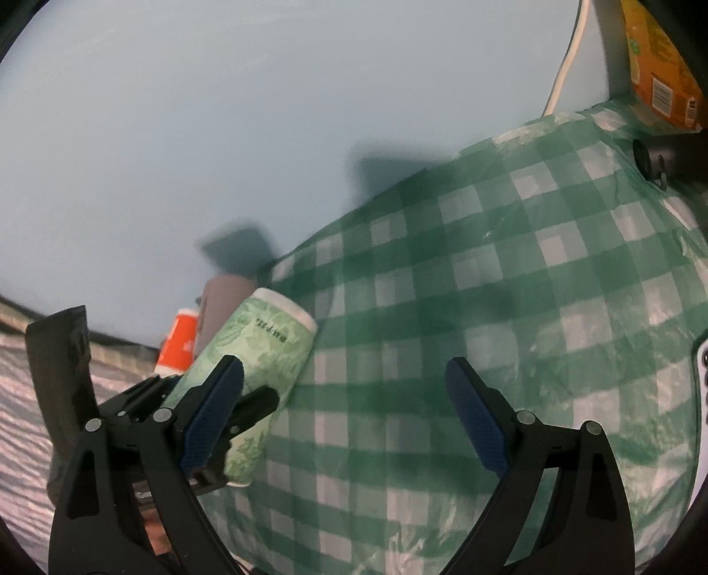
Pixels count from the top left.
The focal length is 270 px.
(1) What's the camera's distance to the surface at (332, 52)? Use centimetres. Roughly is fine.
Solution: 13cm
(2) Depth estimate for the surface at (560, 339), please. Use centimetres. Roughly is fine.
Solution: 13cm
(3) What depth would a depth sensor at the camera report for the surface at (468, 274)? Use centimetres. Roughly is fine.
Solution: 19cm
(4) Please report the distance between the lens and the surface at (398, 200). Use centimetres. Roughly is fine.
Solution: 25cm
(5) Please tell me the depth of the surface at (200, 172) as seen from the camera. Use centimetres. Roughly is fine.
Solution: 20cm
(6) How far is the surface at (484, 347) from where the picture was taken? Use centimetres. Roughly is fine.
Solution: 16cm
(7) I want to know how far the surface at (439, 419) is from the camera. Use centimetres. Roughly is fine.
Solution: 16cm
(8) Length of the straight line joining the surface at (468, 274) and the surface at (332, 52)? Use centimetres. Roughly is fine.
Solution: 18cm
